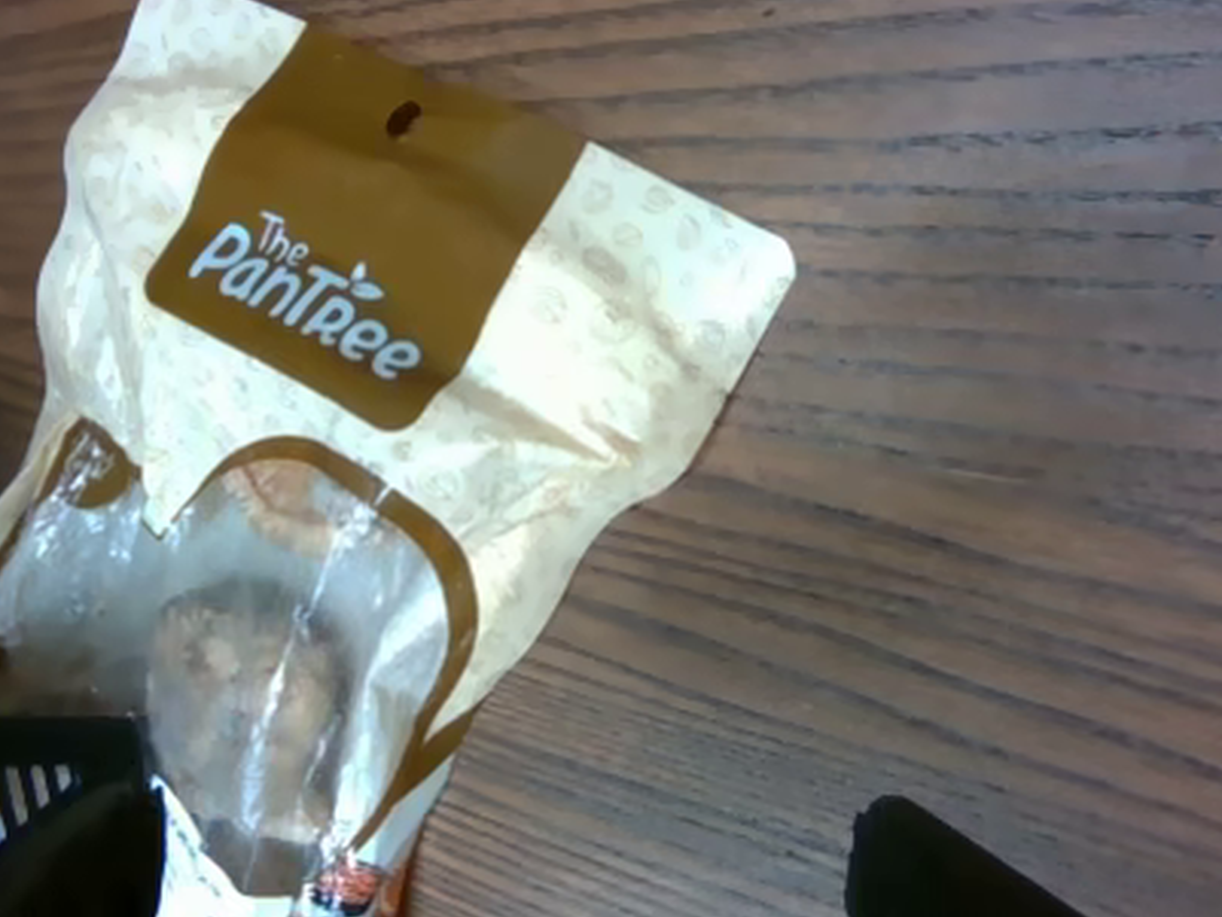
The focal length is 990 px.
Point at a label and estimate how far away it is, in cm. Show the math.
Pixel: (382, 178)
Edges: (278, 369), (435, 83)
Apparent span = sqrt((435 - 278)^2 + (369 - 83)^2) = 326 px
Real span: about 6.4 cm
Distance = focal length * real span / apparent span = 990 * 6.4 / 326 = 19.4 cm
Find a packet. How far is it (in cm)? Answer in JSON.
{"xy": [403, 318], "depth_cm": 18.4}
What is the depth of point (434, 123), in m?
0.191
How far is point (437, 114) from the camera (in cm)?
19.2
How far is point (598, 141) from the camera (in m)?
0.183
